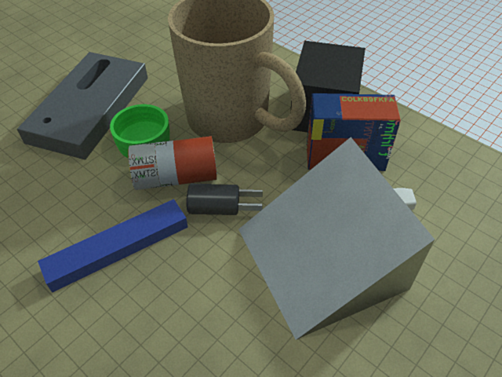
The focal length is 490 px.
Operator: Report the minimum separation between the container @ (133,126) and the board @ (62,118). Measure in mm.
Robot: 12
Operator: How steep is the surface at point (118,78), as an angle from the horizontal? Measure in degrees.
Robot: 0
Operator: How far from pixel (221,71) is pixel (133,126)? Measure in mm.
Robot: 105
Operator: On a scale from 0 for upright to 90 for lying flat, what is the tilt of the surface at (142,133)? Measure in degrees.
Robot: 90
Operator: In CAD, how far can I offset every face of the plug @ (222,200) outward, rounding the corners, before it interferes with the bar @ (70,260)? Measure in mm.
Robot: 4
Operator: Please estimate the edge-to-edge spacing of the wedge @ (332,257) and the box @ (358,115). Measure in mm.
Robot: 22
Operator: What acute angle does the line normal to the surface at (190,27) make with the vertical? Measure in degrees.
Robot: 89
